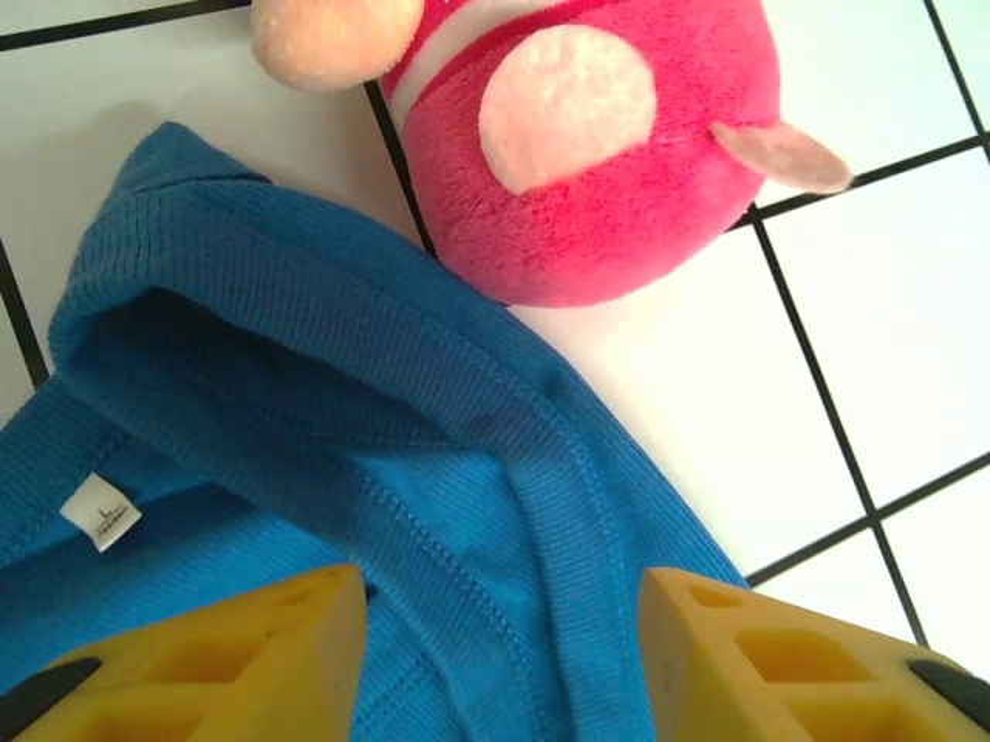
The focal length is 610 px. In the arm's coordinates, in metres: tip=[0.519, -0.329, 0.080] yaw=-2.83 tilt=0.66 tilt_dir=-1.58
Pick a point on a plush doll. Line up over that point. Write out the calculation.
Plush doll: at (590, 139)
Going straight down, the gripper lands at: (442, 550)
Error right in the picture ≈ 0.017 m
Error up in the picture ≈ 0.078 m
Picture right, in the arm's axes = (cos(yaw), sin(yaw)) = (cos(-2.83), sin(-2.83)) = (-0.952, -0.307)
Picture up, in the arm's axes = (-sin(yaw), cos(yaw)) = (0.307, -0.952)
Move = error right × picture right + error up × picture up = 0.017 × (-0.952, -0.307) + 0.078 × (0.307, -0.952) = (0.008, -0.079) m
New position = tip + move = (0.519, -0.329) + (0.008, -0.079) = (0.527, -0.408) m
Distance to move = √(0.008² + (-0.079)²) = 0.079 m
Already lined up (within 0.02 m)? 0.079 ≥ 0.02, so no
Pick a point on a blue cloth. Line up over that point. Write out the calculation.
Blue cloth: at (303, 401)
Going straight down, the gripper lands at: (442, 550)
Error right in the picture ≈ -0.035 m
Error up in the picture ≈ 0.035 m
Picture right, in the arm's axes = (cos(yaw), sin(yaw)) = (cos(-2.83), sin(-2.83)) = (-0.952, -0.307)
Picture up, in the arm's axes = (-sin(yaw), cos(yaw)) = (0.307, -0.952)
Move = error right × picture right + error up × picture up = -0.035 × (-0.952, -0.307) + 0.035 × (0.307, -0.952) = (0.044, -0.023) m
New position = tip + move = (0.519, -0.329) + (0.044, -0.023) = (0.563, -0.352) m
Distance to move = √(0.044² + (-0.023)²) = 0.050 m
Already lined up (within 0.02 m)? 0.050 ≥ 0.02, so no
